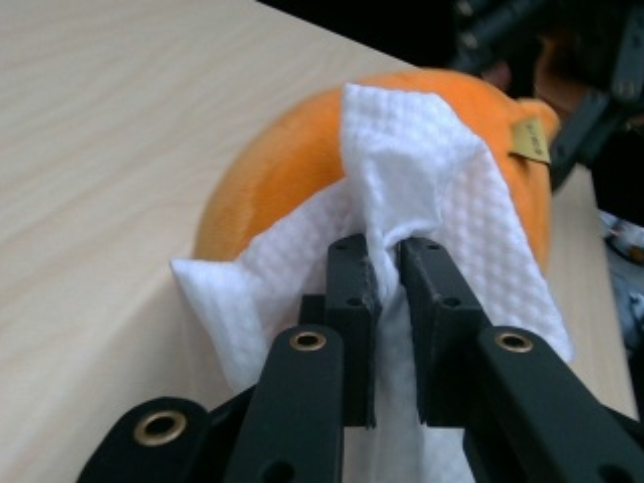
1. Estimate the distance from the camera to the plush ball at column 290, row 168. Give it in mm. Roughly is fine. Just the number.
111
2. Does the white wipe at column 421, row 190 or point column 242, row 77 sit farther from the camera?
point column 242, row 77
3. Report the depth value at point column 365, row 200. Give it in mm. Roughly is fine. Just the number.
96
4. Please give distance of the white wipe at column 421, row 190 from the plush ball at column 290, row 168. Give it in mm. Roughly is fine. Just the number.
34
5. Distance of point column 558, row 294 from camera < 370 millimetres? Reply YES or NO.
YES
